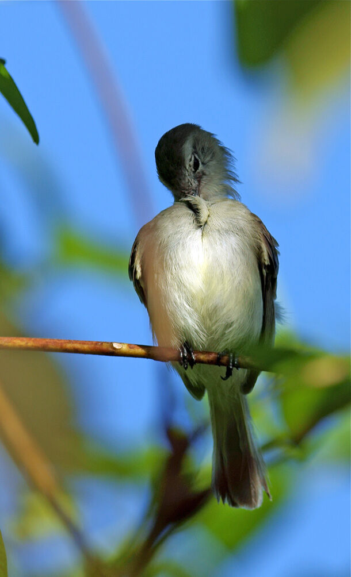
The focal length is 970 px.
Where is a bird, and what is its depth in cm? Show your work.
Position in the image: (209, 296)
Endpoints: (186, 123), (241, 507)
Span in pixels = √((241 − 186)² + (507 − 123)²) = 388 px
Real span ≈ 10.4 cm
Distance = focal length × real span / span in pixels = 970 × 10.4 / 388 = 26.0 cm
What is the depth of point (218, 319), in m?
0.259
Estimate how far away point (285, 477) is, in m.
0.170
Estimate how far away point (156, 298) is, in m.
0.259
